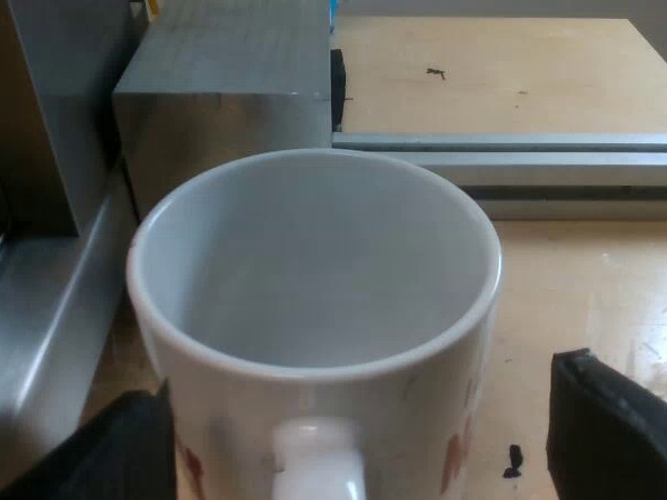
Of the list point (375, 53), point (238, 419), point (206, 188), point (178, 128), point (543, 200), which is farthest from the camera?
point (375, 53)

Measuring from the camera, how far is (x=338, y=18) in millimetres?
523

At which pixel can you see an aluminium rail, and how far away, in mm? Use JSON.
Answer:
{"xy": [513, 158], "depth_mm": 303}

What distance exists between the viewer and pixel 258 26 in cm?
29.1

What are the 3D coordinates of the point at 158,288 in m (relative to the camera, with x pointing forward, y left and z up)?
(0.151, 0.039, -0.008)

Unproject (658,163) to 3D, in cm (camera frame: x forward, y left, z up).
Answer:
(29.9, -14.3, 3.8)

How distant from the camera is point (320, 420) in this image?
0.407ft

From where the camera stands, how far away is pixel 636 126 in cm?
39.0

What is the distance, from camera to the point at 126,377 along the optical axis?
24.3cm

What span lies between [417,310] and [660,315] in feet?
0.439

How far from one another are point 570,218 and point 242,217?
19.0 cm

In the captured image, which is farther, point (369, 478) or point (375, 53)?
point (375, 53)

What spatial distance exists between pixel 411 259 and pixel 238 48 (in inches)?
5.25

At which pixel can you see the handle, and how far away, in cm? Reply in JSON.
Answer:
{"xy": [311, 468], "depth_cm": 11.9}

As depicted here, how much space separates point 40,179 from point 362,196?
0.100m

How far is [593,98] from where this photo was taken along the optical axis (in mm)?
417

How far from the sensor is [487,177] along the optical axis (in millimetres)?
302

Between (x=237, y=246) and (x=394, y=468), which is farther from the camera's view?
(x=237, y=246)

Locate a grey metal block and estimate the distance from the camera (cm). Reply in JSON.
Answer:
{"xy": [225, 90], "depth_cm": 24.0}

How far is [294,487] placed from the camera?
11.6 centimetres
